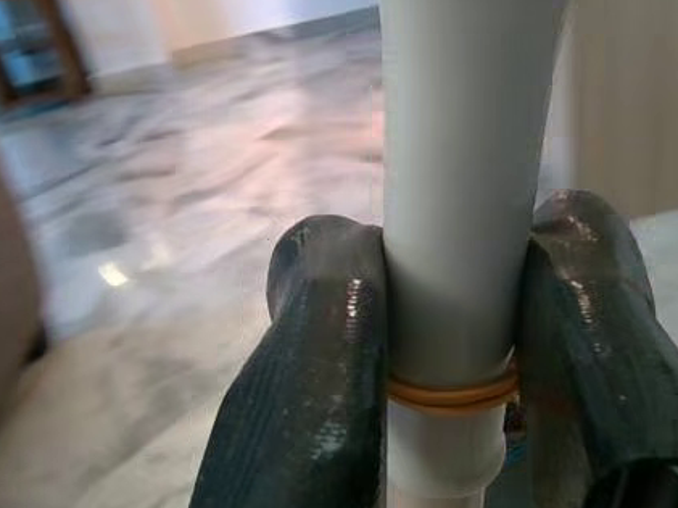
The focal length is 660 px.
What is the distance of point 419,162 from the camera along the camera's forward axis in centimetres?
7.9

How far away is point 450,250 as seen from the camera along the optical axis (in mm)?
81

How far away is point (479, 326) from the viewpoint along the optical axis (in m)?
0.085

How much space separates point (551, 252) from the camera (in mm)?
85

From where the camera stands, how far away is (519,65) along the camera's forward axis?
7.1 centimetres

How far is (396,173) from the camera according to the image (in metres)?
0.084

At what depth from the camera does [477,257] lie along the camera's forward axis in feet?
0.268

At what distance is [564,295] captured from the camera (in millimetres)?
75

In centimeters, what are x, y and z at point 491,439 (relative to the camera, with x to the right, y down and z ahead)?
(2.6, 3.1, 10.9)

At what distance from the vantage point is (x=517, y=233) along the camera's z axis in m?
0.084

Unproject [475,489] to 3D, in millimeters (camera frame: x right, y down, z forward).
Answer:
(25, 42, 120)
